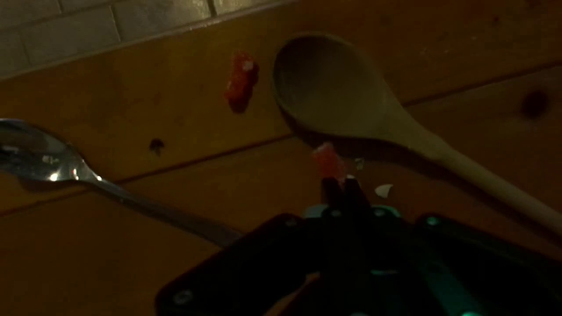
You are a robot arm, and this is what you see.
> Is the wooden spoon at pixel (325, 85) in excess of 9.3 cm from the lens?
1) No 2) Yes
2
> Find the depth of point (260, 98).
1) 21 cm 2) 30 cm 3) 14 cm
1
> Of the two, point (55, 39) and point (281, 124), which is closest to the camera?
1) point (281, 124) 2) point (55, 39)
1
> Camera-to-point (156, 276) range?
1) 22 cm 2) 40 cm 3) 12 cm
1
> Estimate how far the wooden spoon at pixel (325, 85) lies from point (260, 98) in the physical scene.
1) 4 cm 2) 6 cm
1
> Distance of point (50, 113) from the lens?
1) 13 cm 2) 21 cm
2
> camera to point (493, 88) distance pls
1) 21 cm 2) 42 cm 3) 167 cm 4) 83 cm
1
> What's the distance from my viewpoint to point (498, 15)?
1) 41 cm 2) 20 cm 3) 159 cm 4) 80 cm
2
